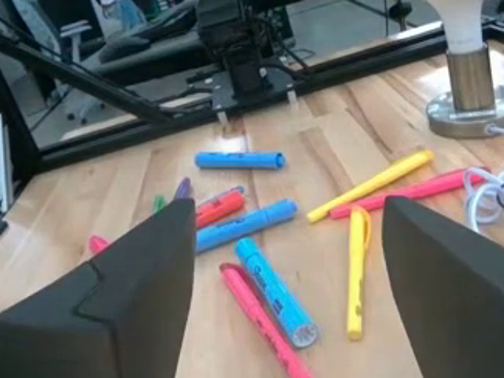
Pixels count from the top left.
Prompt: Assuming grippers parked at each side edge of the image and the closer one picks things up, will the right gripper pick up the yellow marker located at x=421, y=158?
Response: yes

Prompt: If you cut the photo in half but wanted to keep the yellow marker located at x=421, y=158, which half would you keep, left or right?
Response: right

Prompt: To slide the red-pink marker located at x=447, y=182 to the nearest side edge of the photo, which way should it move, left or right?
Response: right

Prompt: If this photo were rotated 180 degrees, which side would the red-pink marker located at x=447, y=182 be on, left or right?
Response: left

